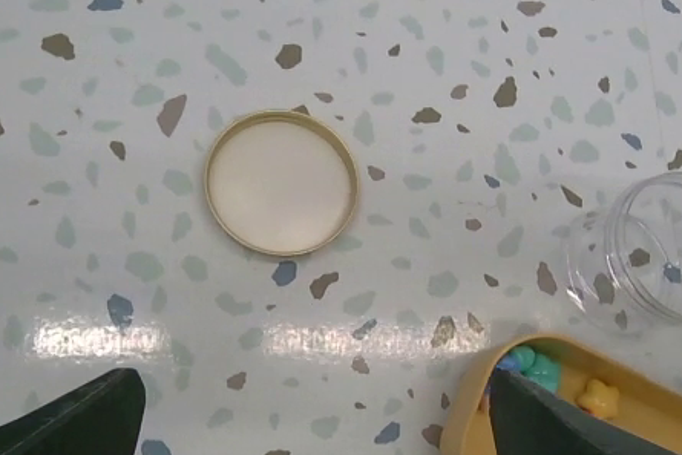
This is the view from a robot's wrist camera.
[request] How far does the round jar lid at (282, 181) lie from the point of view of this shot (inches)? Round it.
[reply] 13 in.
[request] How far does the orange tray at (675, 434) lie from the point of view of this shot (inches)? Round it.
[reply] 14 in.
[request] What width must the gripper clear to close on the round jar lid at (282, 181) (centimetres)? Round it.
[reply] 9 cm.
